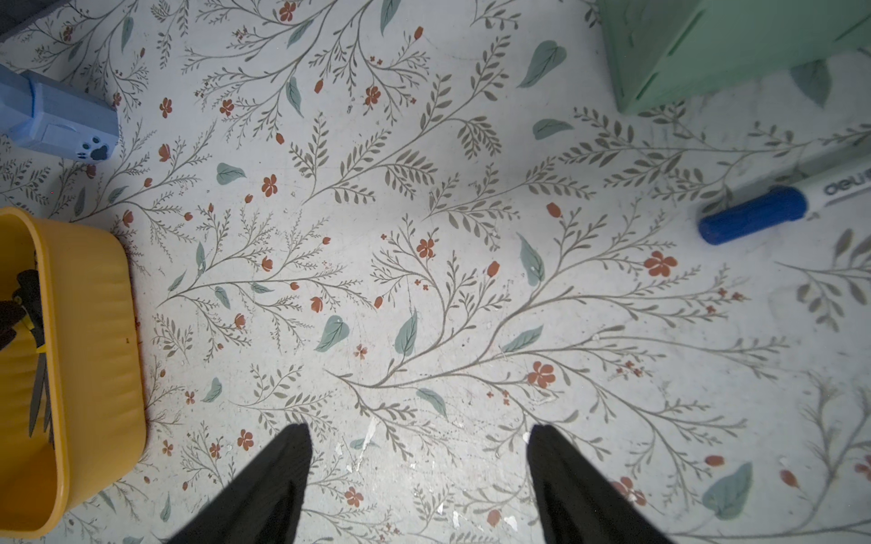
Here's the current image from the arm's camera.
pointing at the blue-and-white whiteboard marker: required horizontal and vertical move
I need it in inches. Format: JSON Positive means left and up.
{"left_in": -6.6, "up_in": 1.6}
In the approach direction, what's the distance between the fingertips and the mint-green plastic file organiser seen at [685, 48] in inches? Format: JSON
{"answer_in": 3.6}
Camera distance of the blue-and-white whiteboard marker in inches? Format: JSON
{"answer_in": 6.1}
